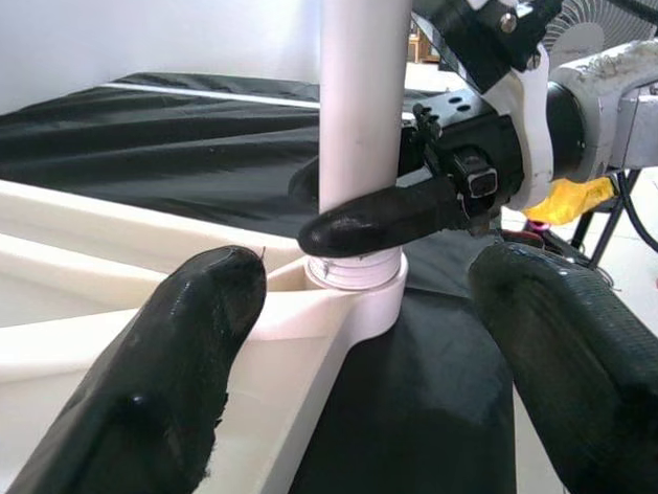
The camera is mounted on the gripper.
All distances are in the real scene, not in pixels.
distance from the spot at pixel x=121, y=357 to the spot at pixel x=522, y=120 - 168mm
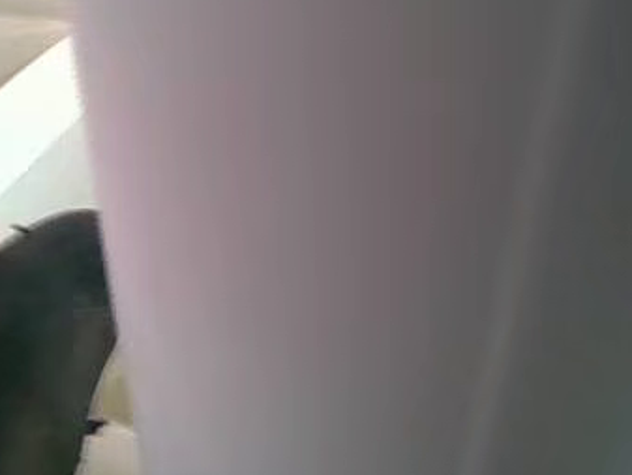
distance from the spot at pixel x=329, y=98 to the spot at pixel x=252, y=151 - 7mm
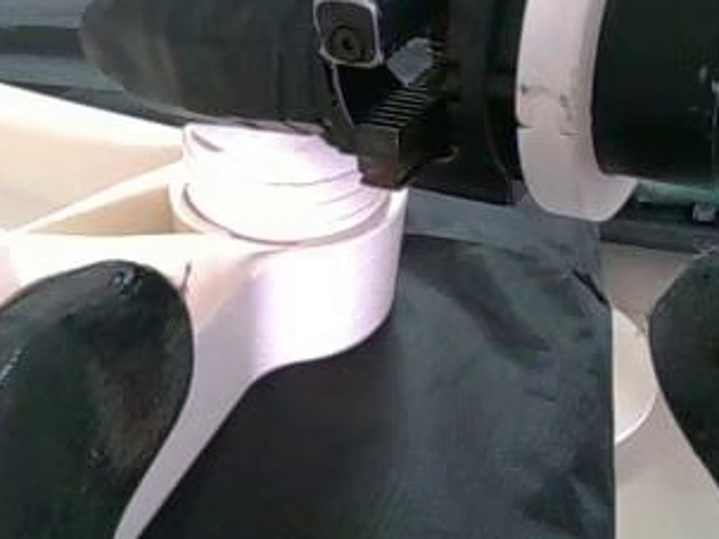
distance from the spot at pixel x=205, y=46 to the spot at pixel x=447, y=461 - 120mm
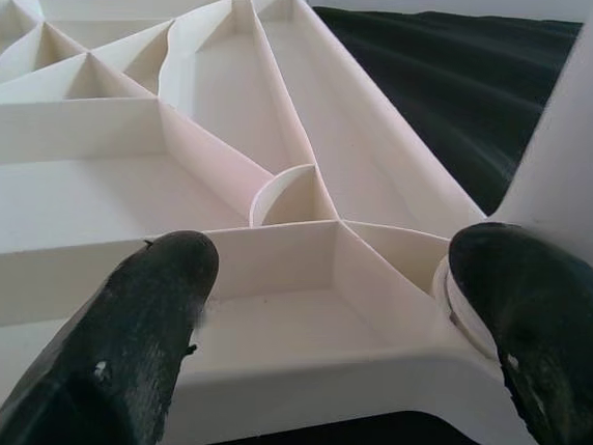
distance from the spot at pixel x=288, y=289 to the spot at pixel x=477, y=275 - 63mm
